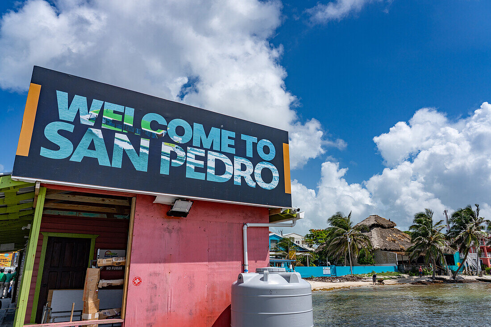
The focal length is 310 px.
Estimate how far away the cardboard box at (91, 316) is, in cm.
687.5
